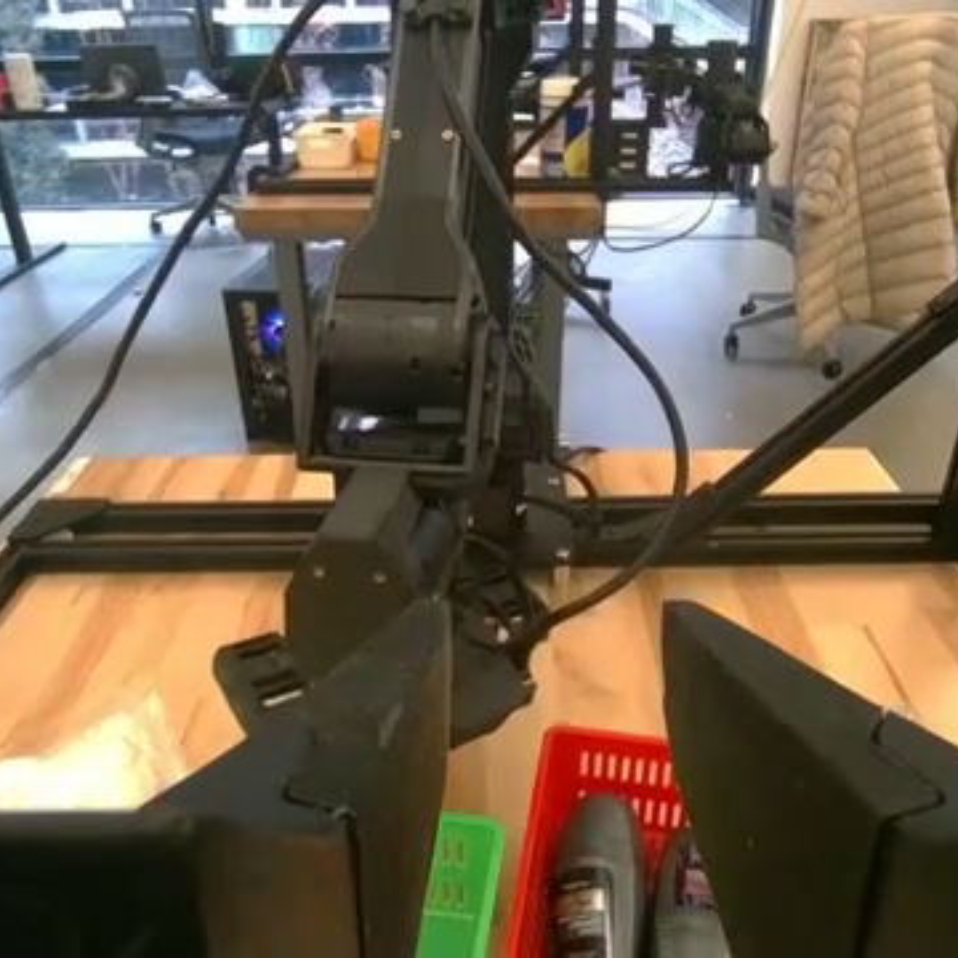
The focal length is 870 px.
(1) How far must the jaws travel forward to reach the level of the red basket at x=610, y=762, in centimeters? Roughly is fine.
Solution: 27 centimeters.
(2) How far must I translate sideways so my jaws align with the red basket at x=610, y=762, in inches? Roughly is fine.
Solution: Right by 2 inches.
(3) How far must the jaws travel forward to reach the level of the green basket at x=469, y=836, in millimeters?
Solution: 221 millimeters.
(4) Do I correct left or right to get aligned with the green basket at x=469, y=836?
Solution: Left.
